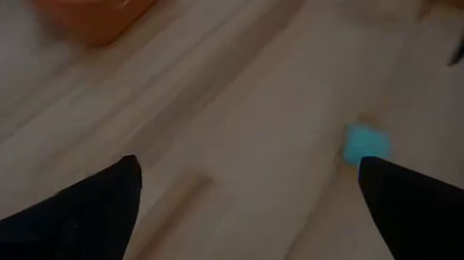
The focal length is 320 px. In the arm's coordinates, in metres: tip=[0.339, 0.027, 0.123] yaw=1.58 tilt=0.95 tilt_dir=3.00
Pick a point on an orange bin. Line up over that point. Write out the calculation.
Orange bin: pixel (92, 13)
Where the gripper would land: (206, 246)
Offset right in the picture ≈ -0.100 m
Offset up in the picture ≈ 0.155 m
Picture right, in the arm's axes = (cos(yaw), sin(yaw)) = (cos(1.58), sin(1.58)) = (-0.009, 1.000)
Picture up, in the arm's axes = (-sin(yaw), cos(yaw)) = (-1.000, -0.009)
Move = offset right · picture right + offset up · picture up = -0.100 · (-0.009, 1.000) + 0.155 · (-1.000, -0.009) = (-0.154, -0.101) m
Target = tip + move = (0.339, 0.027) + (-0.154, -0.101) = (0.185, -0.074) m
Length of the move = √((-0.154)² + (-0.101)²) = 0.184 m
Lined up already (within 0.02 m)? 0.184 ≥ 0.02, so no
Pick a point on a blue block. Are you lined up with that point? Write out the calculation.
Blue block: pixel (367, 143)
Where the gripper would land: (206, 246)
Offset right in the picture ≈ 0.122 m
Offset up in the picture ≈ 0.077 m
Picture right, in the arm's axes = (cos(yaw), sin(yaw)) = (cos(1.58), sin(1.58)) = (-0.009, 1.000)
Picture up, in the arm's axes = (-sin(yaw), cos(yaw)) = (-1.000, -0.009)
Move = offset right · picture right + offset up · picture up = 0.122 · (-0.009, 1.000) + 0.077 · (-1.000, -0.009) = (-0.078, 0.121) m
Target = tip + move = (0.339, 0.027) + (-0.078, 0.121) = (0.261, 0.148) m
Length of the move = √((-0.078)² + 0.121²) = 0.144 m
Lined up (within 0.02 m)? 0.144 ≥ 0.02, so no
